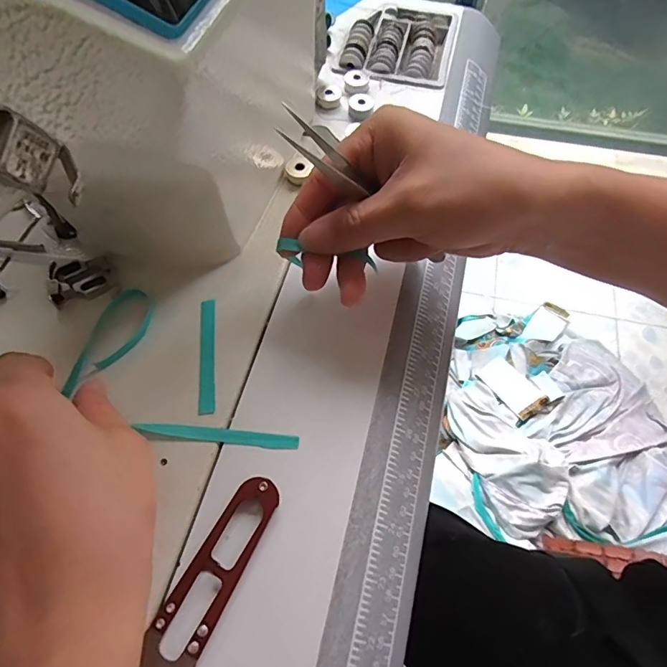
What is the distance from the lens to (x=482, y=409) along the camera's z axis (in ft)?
3.06

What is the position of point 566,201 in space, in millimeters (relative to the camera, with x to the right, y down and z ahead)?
(111, -63, 217)

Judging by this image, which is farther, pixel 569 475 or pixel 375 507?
pixel 569 475

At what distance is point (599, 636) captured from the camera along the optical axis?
343mm

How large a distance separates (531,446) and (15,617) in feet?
2.88

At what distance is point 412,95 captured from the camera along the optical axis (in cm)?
38.0

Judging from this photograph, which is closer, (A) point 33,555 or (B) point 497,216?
(A) point 33,555

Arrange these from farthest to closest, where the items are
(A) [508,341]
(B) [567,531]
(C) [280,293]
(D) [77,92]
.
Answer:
(A) [508,341]
(B) [567,531]
(C) [280,293]
(D) [77,92]

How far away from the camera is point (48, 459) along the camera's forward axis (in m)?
0.16

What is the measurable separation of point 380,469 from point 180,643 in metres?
0.12

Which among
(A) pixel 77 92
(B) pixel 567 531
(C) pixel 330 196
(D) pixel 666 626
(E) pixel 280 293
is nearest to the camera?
(A) pixel 77 92

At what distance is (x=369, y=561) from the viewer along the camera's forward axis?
0.22 metres

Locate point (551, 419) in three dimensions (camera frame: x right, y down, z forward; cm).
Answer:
(43.3, 17.1, 90.5)

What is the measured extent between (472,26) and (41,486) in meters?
0.49

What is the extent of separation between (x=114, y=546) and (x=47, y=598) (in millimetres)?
23

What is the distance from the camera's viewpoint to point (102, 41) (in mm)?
130

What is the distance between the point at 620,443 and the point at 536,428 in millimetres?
172

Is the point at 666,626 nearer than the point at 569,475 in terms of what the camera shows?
Yes

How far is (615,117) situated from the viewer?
1.72m

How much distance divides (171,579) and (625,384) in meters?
1.08

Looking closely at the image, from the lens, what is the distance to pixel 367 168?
0.23 meters

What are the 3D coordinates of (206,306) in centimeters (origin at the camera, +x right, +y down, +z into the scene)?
(-7.9, -1.7, 28.1)

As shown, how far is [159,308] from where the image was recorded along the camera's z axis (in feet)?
0.94
